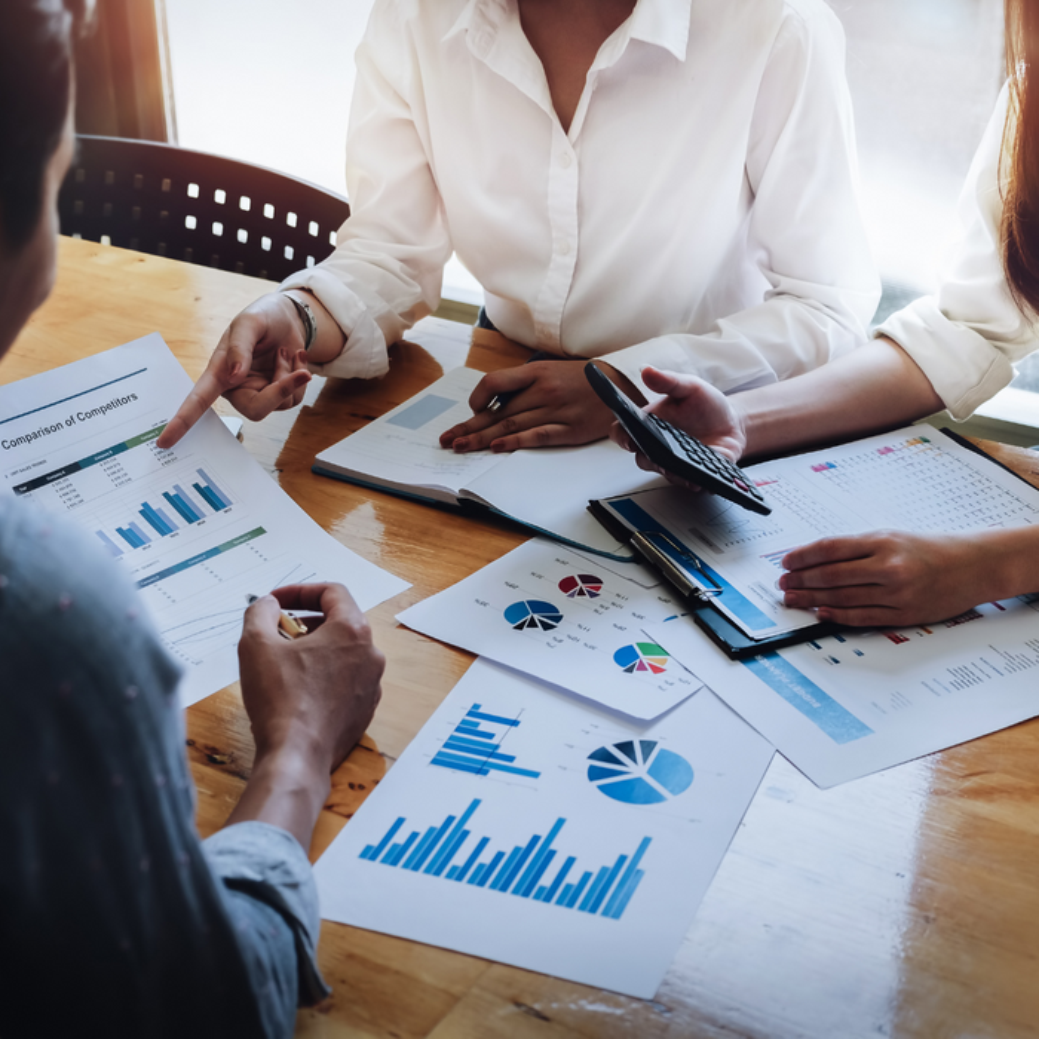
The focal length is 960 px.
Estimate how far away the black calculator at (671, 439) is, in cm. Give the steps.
Opposite edges: (585, 375), (771, 509)
True size ~ 19.9 cm
Apparent size = sqrt((771 - 585)**2 + (509 - 375)**2) = 229 px
Distance from the camera = focal length * true size / apparent size = 960 * 19.9 / 229 = 83.4 cm
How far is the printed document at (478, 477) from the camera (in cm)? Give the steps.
Opposite edges: (314, 462), (632, 556)
True size ~ 32.8 cm
Apparent size = sqrt((632 - 314)**2 + (556 - 462)**2) = 332 px
Distance from the camera = focal length * true size / apparent size = 960 * 32.8 / 332 = 94.8 cm
